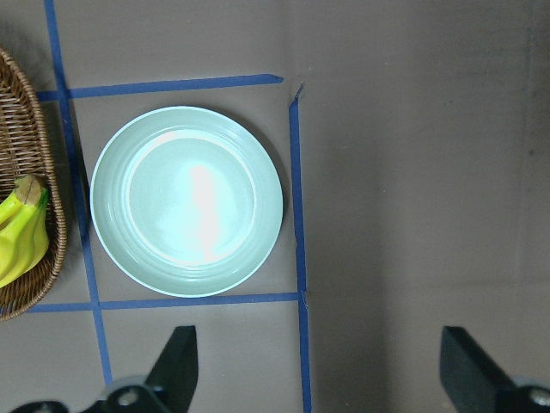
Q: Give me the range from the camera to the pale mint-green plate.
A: About 42.4 centimetres
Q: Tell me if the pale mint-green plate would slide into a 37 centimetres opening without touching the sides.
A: Yes
